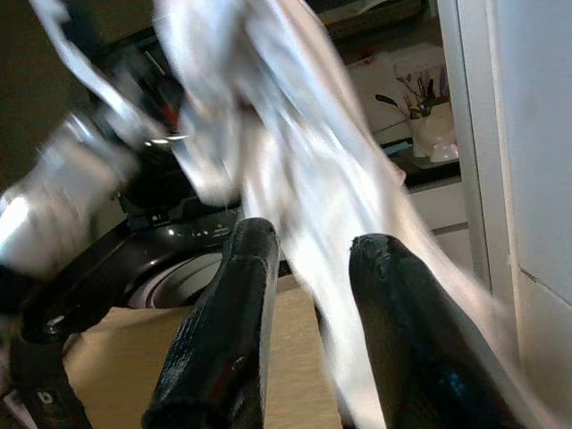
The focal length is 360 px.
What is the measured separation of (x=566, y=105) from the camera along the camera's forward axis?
0.217m

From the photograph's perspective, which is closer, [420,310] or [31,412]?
[420,310]

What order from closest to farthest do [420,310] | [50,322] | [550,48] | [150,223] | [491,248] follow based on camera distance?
1. [420,310]
2. [550,48]
3. [491,248]
4. [50,322]
5. [150,223]

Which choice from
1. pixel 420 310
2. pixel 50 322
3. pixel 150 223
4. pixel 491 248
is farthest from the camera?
pixel 150 223

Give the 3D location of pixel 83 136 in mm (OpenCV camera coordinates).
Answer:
(-148, -54, 264)

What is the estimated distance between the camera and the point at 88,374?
19.07 inches

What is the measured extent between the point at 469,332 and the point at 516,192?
28.2cm

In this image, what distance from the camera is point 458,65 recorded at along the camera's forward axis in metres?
0.300

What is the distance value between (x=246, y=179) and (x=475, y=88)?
0.662 feet

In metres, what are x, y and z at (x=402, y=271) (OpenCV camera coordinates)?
(0.024, 0.013, 0.075)

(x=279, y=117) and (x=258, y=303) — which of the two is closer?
(x=258, y=303)

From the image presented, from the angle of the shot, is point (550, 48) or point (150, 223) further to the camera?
point (150, 223)

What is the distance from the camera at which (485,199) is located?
321 millimetres

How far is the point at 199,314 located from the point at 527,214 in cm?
30.4

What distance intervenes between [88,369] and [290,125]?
454mm

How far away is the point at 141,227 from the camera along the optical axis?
2.710 feet

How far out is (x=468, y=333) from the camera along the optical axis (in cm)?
6.1

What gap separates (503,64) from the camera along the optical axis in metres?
0.269

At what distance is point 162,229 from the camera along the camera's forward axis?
0.830 metres

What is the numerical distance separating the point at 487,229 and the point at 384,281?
305mm

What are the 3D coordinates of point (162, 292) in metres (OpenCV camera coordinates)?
(-0.271, 0.183, 0.795)

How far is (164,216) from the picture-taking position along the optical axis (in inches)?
32.39

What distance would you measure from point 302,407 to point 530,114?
1.344ft
